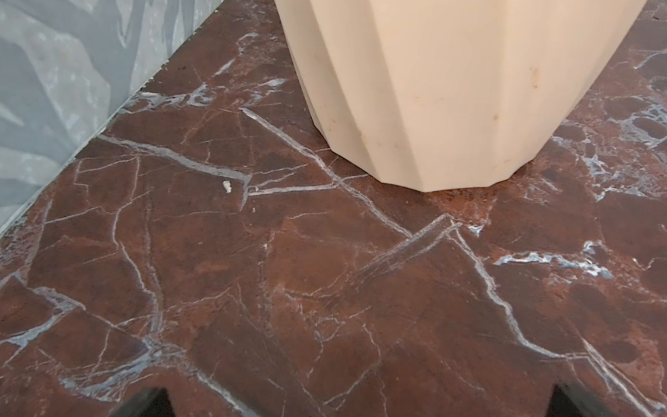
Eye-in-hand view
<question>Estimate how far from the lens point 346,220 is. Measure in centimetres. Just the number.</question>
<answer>21.1</answer>
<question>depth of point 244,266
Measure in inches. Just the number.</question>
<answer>7.8</answer>
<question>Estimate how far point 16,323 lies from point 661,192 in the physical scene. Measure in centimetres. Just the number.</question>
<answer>33.3</answer>
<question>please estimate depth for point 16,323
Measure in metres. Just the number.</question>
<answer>0.189</answer>
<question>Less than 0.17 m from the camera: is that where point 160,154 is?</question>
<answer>No.</answer>
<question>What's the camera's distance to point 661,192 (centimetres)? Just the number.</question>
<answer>21.0</answer>
